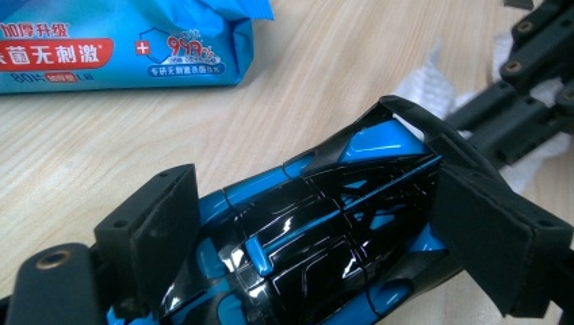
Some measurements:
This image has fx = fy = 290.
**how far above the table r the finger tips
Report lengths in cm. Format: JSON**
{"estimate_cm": 2.1}

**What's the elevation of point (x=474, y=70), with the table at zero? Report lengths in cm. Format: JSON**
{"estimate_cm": 0.0}

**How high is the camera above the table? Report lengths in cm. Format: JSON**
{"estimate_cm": 12.0}

